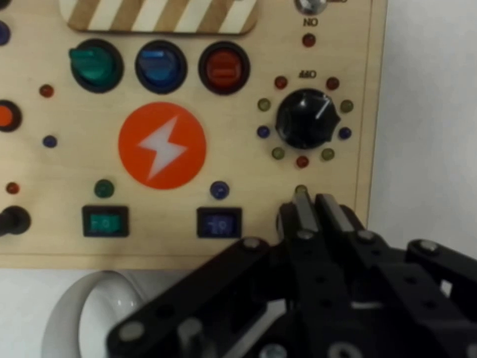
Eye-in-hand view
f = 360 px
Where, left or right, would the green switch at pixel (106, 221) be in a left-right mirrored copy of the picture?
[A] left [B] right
[B] right

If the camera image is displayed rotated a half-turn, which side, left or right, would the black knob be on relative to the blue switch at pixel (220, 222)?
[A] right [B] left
[B] left

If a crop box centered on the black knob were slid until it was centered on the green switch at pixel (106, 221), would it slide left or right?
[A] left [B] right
[A] left

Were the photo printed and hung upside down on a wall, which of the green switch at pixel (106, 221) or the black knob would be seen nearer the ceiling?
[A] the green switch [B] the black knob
[A] the green switch

